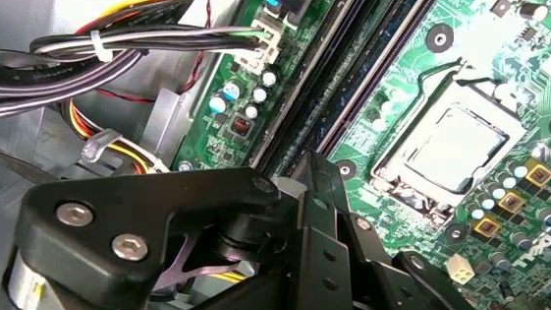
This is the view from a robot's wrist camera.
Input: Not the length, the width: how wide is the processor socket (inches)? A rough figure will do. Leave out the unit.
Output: 2
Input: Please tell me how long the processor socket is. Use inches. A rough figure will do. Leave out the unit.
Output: 3
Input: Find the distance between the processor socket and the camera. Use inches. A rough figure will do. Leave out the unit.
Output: 7
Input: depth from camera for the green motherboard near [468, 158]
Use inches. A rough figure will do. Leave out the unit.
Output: 8
